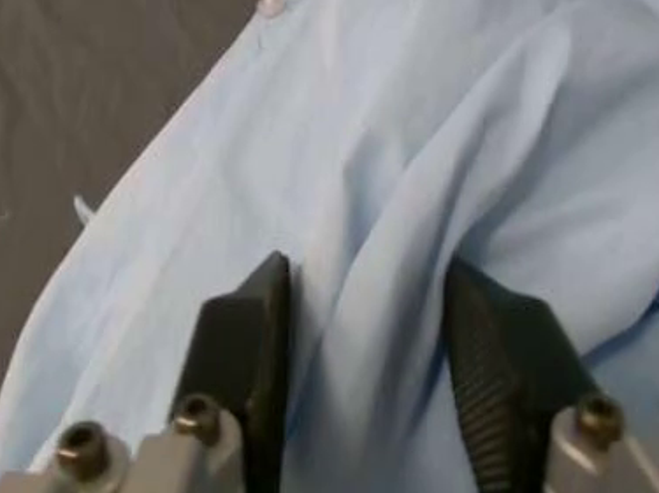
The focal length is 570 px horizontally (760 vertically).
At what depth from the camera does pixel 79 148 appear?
338 mm

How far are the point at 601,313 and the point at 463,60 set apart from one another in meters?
0.06

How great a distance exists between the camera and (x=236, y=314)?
0.11 metres

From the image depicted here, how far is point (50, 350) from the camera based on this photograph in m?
0.17

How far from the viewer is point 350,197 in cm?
13.3

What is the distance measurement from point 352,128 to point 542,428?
72 mm

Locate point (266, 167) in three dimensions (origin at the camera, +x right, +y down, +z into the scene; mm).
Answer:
(-17, -16, 155)

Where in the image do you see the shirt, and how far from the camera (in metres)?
[491, 106], 0.132 metres

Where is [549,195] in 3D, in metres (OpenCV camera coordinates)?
(0.050, -0.009, 0.134)

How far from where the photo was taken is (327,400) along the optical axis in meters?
0.12

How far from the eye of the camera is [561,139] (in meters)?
0.13

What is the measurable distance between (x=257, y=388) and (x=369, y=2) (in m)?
0.10

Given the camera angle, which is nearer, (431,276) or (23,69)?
(431,276)

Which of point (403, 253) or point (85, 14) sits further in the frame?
point (85, 14)

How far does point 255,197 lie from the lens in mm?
152

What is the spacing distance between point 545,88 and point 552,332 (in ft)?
0.16

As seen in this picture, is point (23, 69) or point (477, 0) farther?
point (23, 69)

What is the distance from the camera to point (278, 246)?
0.14 meters
